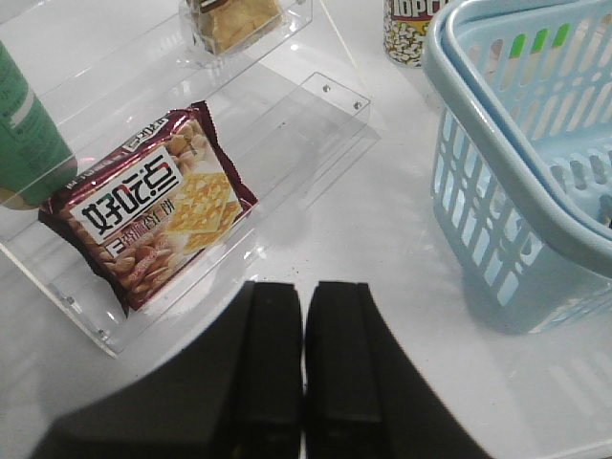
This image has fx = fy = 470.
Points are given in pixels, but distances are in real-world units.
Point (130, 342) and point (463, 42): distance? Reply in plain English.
Best guess: 35.3 centimetres.
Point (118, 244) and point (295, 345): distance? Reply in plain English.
Best guess: 29.5 centimetres.
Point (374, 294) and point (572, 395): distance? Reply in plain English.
Best guess: 16.6 centimetres.
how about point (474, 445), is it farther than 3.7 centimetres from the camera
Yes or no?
yes
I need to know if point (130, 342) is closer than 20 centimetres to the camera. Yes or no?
no
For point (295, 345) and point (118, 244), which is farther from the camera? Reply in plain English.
The farther one is point (118, 244).
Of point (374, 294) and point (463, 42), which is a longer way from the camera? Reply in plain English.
Probably point (374, 294).
